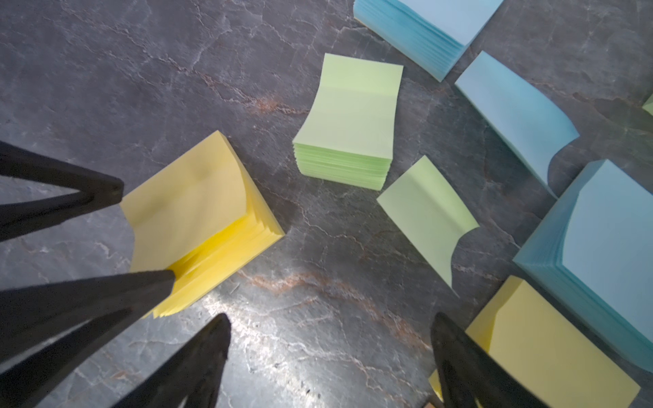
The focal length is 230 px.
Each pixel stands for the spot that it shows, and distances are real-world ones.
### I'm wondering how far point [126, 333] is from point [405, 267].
~7.2 inches

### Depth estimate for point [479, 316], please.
I'd say 5.3 inches.

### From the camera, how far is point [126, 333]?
5.8 inches or so.

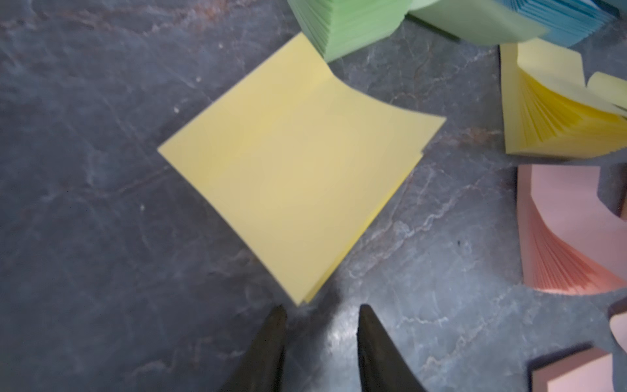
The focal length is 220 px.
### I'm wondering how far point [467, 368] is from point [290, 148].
~6.0 inches

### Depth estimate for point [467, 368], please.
I'd say 5.0 inches.

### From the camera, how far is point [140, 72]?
3.5 inches or so.

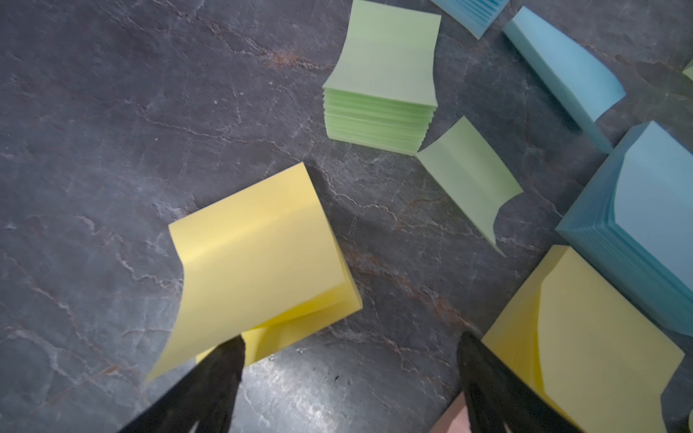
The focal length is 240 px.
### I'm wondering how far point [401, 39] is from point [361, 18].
~1.0 inches

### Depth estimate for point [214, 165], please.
I'd say 5.5 inches.

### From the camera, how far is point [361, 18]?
5.5 inches or so.

